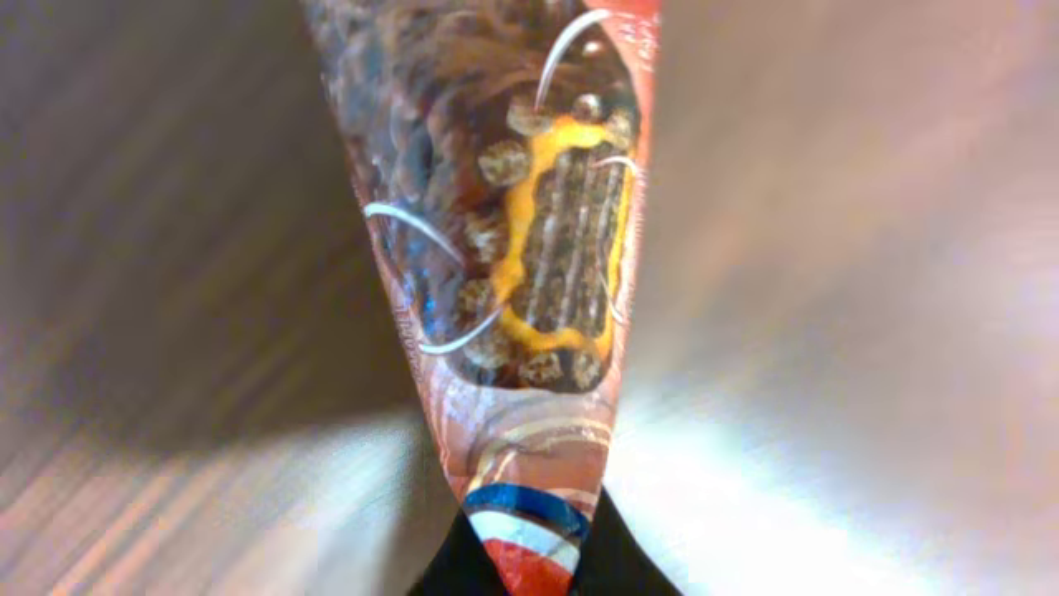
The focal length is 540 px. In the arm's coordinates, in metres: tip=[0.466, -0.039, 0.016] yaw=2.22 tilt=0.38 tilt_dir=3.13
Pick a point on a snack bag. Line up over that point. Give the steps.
Snack bag: pixel (490, 90)
Where the gripper would land: (499, 442)
Offset right in the image ≈ -0.009 m
Offset up in the image ≈ 0.064 m
Image right, in the arm's axes = (cos(yaw), sin(yaw)) = (cos(2.22), sin(2.22)) = (-0.605, 0.797)
Image up, in the arm's axes = (-sin(yaw), cos(yaw)) = (-0.797, -0.605)
Move = offset right × image right + offset up × image up = -0.009 × (-0.605, 0.797) + 0.064 × (-0.797, -0.605) = (-0.046, -0.046) m
New position = tip + move = (0.466, -0.039) + (-0.046, -0.046) = (0.420, -0.085) m
Distance to move = √((-0.046)² + (-0.046)²) = 0.065 m
Lined up before the move (within 0.02 m)? 0.065 ≥ 0.02, so no
